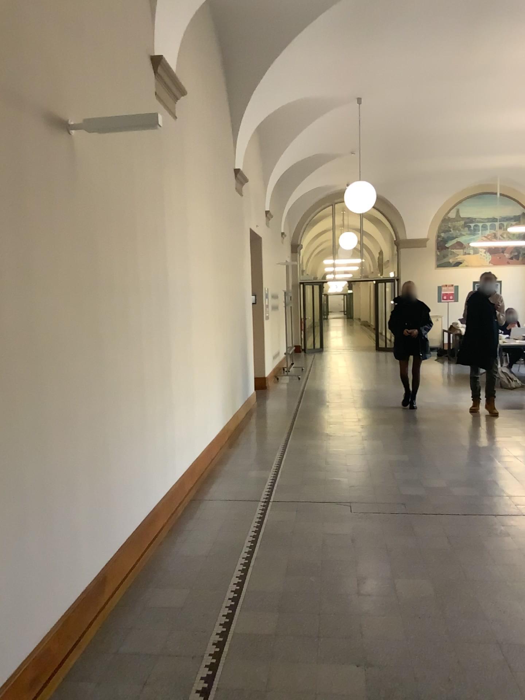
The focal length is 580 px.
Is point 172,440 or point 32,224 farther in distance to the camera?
point 172,440

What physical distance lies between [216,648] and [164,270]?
252 centimetres

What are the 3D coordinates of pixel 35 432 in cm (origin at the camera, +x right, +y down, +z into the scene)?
(-91, 36, 233)

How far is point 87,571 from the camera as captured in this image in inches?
109

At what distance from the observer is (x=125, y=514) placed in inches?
132

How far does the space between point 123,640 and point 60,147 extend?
88.9 inches

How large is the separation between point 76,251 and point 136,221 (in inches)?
35.7

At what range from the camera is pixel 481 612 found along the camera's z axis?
2.84m

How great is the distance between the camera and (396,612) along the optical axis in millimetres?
2850

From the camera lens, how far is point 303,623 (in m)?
2.78

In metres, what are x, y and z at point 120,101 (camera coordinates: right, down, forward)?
(-0.82, -1.39, 3.36)

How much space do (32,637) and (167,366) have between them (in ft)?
7.21

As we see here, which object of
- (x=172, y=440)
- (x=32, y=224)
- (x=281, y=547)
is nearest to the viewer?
(x=32, y=224)

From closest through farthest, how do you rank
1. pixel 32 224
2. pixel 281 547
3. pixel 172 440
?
pixel 32 224 → pixel 281 547 → pixel 172 440

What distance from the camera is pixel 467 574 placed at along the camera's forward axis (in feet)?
10.6

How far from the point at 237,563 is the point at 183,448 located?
1.49 metres

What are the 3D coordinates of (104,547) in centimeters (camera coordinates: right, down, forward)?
(-81, 105, 300)

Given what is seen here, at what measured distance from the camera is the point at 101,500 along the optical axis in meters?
2.96

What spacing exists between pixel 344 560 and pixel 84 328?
201 cm

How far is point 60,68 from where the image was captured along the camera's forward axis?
2598 mm

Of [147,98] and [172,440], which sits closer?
[147,98]

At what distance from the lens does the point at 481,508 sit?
4168mm

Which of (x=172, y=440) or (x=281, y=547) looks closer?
(x=281, y=547)
